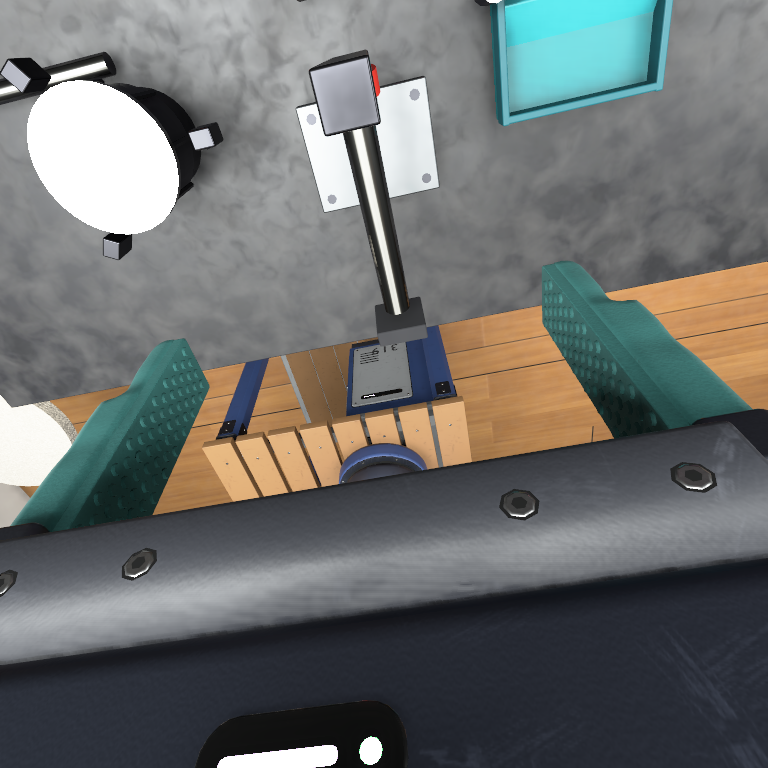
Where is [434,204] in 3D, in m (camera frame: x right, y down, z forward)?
(0.066, -0.236, 0.628)

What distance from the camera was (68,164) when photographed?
0.459 metres

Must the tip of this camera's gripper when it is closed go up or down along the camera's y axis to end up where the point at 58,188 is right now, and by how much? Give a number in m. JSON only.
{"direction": "up", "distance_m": 0.176}

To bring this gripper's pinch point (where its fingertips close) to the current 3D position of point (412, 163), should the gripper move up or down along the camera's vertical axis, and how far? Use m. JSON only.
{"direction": "up", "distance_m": 0.249}

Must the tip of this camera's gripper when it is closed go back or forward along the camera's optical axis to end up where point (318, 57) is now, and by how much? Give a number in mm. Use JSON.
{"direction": "forward", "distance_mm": 380}

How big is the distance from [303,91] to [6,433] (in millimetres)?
1176

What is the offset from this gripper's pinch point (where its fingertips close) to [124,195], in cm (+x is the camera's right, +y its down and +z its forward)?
(-25.3, -17.1, 32.6)

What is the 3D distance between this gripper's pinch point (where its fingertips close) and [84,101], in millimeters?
450

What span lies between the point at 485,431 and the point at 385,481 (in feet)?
6.968

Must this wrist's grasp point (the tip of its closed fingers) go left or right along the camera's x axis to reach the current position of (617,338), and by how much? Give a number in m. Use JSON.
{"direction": "right", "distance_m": 0.057}

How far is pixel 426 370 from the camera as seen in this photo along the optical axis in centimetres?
113.3

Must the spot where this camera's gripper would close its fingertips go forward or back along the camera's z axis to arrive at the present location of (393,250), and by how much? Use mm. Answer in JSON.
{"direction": "forward", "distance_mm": 277}

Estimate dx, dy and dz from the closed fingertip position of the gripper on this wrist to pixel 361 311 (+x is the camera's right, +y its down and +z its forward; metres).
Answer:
(-0.027, -0.091, 0.564)

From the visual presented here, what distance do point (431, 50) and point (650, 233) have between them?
377 millimetres

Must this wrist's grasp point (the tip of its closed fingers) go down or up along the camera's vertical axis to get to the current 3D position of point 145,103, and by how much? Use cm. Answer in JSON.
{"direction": "up", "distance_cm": 25.3}

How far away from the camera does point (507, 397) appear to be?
202.4 centimetres

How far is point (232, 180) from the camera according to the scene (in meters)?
0.603

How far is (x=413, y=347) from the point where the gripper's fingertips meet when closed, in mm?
1081

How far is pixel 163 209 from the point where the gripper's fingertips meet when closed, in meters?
0.431

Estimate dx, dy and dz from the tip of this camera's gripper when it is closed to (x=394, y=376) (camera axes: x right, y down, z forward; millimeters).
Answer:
(31, -1, 983)
